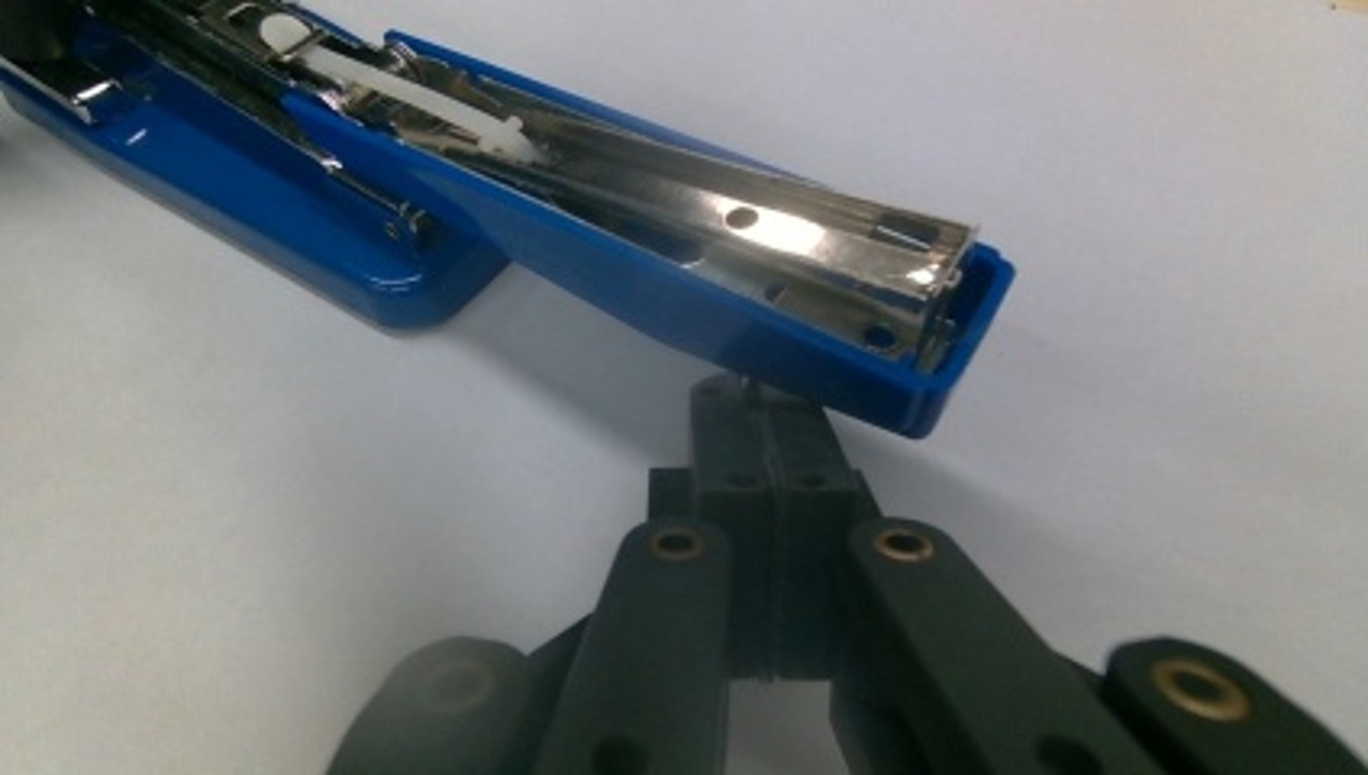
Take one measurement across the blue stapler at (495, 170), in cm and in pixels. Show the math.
Real span ≈ 4.3 cm
Endpoints: (447, 313), (527, 78)
Span in the image = √((527 - 447)² + (313 - 78)²) = 248 px
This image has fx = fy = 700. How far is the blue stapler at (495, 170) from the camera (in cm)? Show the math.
Distance = focal length × real span / span in the image = 700 × 4.3 / 248 = 12.1 cm
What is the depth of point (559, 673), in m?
0.058
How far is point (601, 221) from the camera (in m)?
0.100
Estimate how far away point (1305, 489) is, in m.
0.115
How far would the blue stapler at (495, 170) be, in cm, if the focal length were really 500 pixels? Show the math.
Distance = focal length × real span / span in the image = 500 × 4.3 / 248 = 8.7 cm
